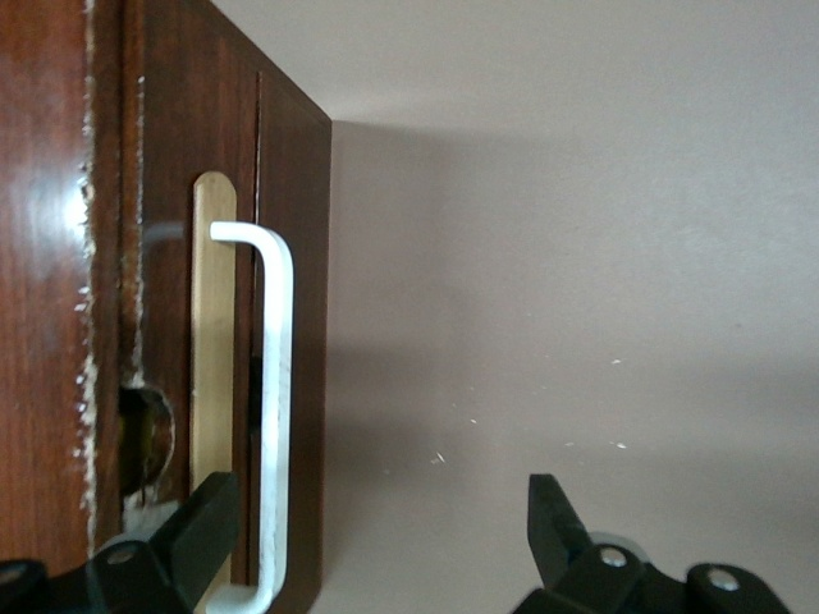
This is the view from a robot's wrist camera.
[request] Camera view: the white U-shaped handle at <237, 594> left or right of the gripper?
[reply] left
[request] How far away from the viewer does the white U-shaped handle at <237, 594> sit? Use inches. Round it. Just the number.
[reply] 8
